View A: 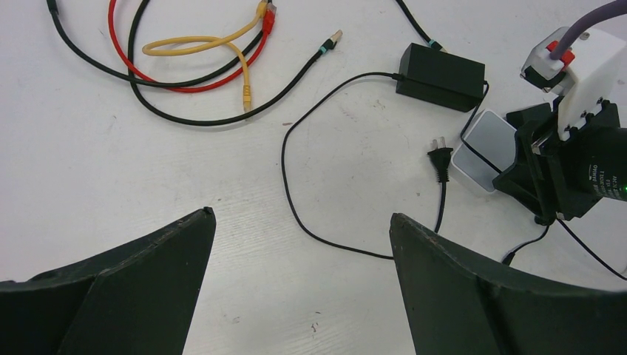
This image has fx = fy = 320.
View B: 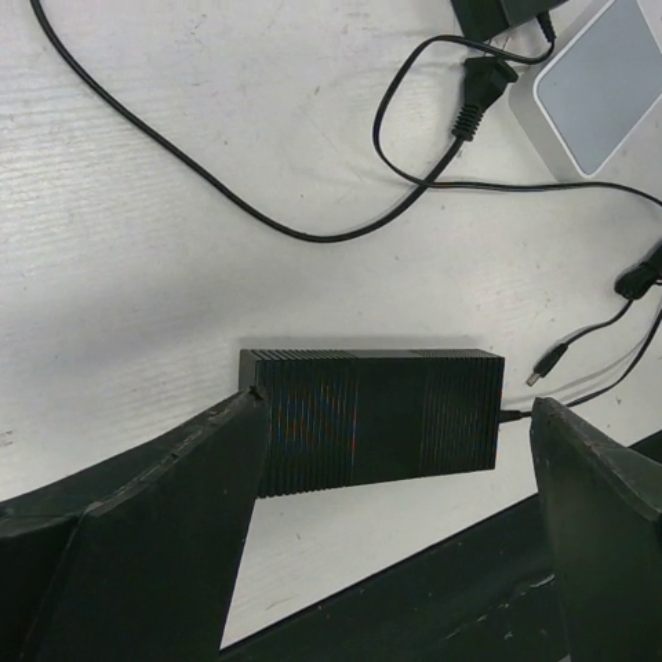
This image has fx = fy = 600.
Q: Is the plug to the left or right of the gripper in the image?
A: right
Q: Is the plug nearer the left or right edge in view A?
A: right
